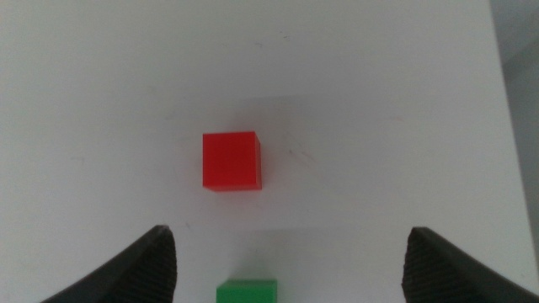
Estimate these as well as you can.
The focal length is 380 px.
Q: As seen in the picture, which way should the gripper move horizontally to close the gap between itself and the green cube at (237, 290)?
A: Left.
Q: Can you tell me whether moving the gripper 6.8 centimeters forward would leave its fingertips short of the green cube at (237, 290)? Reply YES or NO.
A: YES.
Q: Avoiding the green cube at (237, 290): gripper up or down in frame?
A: Up.
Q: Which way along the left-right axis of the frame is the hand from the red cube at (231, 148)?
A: Right.
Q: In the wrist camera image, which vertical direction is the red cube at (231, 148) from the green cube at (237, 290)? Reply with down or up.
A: Up.
